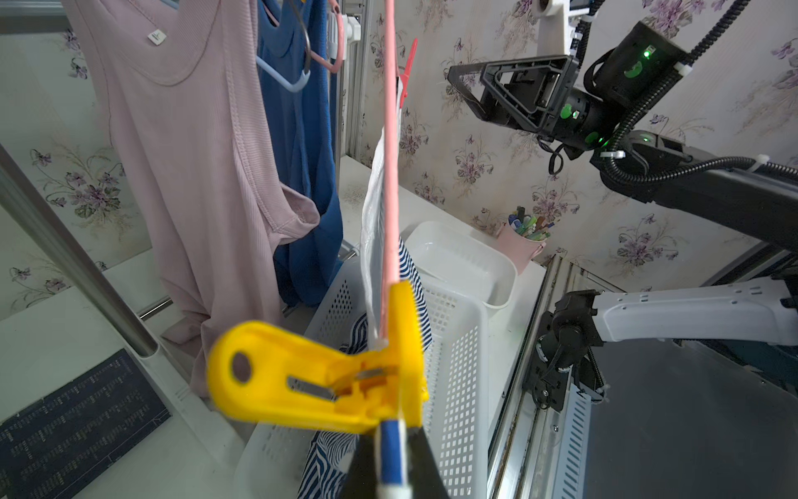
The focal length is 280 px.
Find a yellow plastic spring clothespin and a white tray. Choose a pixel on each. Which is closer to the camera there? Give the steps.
Yellow plastic spring clothespin: pixel (378, 383), depth: about 6.9 cm
White tray: pixel (270, 468), depth: about 32.7 cm
Compare the depths: 6.9 < 32.7
Answer: yellow plastic spring clothespin
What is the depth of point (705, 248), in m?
0.605
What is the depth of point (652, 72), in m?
0.281
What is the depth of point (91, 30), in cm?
23.6
